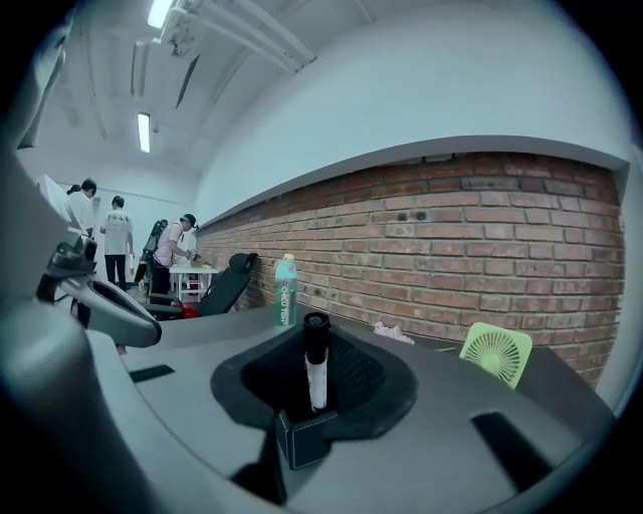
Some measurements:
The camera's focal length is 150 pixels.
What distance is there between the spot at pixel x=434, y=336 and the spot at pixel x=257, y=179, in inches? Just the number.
53.2

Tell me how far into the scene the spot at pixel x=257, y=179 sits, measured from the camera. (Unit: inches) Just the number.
39.7

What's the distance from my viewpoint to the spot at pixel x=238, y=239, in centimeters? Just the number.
144.1

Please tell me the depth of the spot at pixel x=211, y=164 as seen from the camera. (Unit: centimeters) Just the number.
246.8

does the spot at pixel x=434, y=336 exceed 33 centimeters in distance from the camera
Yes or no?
yes

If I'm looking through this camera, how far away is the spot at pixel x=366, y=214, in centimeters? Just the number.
64.2

